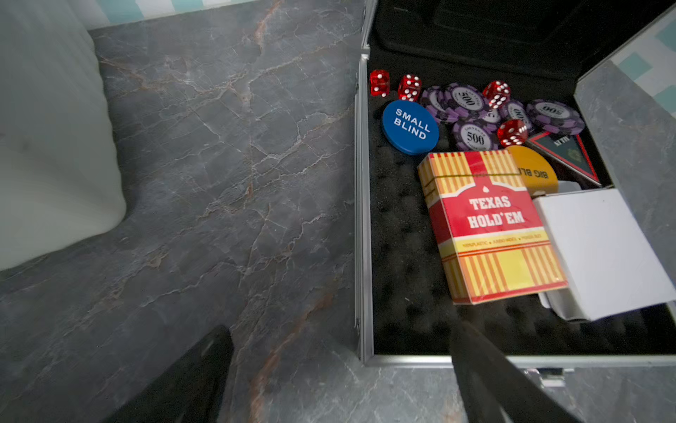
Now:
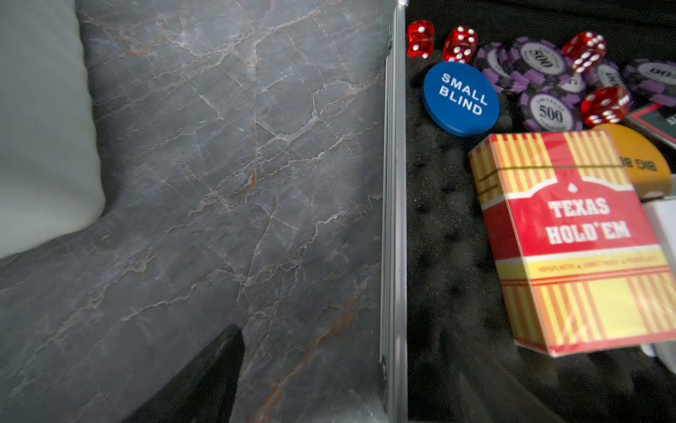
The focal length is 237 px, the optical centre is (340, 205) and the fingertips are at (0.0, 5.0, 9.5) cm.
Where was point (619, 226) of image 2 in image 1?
[517, 214]
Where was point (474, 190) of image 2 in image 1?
[422, 194]
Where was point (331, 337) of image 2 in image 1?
[316, 312]
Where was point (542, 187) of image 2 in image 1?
[465, 189]
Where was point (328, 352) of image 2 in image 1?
[314, 323]
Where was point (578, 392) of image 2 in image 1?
[498, 336]
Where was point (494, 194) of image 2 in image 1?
[433, 195]
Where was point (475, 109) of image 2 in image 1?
[421, 135]
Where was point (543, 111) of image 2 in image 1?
[469, 136]
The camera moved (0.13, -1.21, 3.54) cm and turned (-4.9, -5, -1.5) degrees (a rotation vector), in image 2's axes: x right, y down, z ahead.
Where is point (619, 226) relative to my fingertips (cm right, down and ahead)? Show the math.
Match in image 1: (517, 214)
Lens distortion: small
Corrected for the turn = (517, 214) rotated by (4.9, 5, 1.5) degrees = (551, 199)
Shift in x = 551 − 619 = -68 px
Pixels from centre = 551 − 340 = 211 px
Depth = (focal length × move right − pixels from centre × move ahead) ÷ shift = (237 × 0.13 − 211 × 3.54) ÷ (-68) = (30.81 − 746.94) ÷ (-68) = -716.13 ÷ (-68) = 10.5 cm
Right of the camera = (x − centre x) × depth ÷ focal length = (619 − 340) × 10.5 ÷ 237 = 12.4 cm
Down from the camera = (y − centre y) × depth ÷ focal length = (226 − 205) × 10.5 ÷ 237 = 0.9 cm
From the fingertips = (right, down, depth) − fingertips = (12.4, 0.9, 10.5) − (0.0, 5.0, 9.5) = (12.4, -4.1, 1.0) cm
If I closed now, would that point be between the fingertips? no
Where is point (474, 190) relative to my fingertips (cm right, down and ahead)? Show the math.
Match in image 1: (422, 194)
Lens distortion: small
Corrected for the turn = (422, 194) rotated by (4.9, 5, 1.5) degrees = (447, 175)
Shift in x = 447 − 474 = -27 px
Pixels from centre = 447 − 340 = 107 px
Depth = (focal length × move right − pixels from centre × move ahead) ÷ shift = (237 × 0.13 − 107 × 3.54) ÷ (-27) = (30.81 − 378.78) ÷ (-27) = -347.97 ÷ (-27) = 12.9 cm
Right of the camera = (x − centre x) × depth ÷ focal length = (474 − 340) × 12.9 ÷ 237 = 7.3 cm
Down from the camera = (y − centre y) × depth ÷ focal length = (190 − 205) × 12.9 ÷ 237 = -0.8 cm
From the fingertips = (right, down, depth) − fingertips = (7.3, -0.8, 12.9) − (0.0, 5.0, 9.5) = (7.3, -5.8, 3.4) cm
If I closed now, would that point be between the fingertips? no
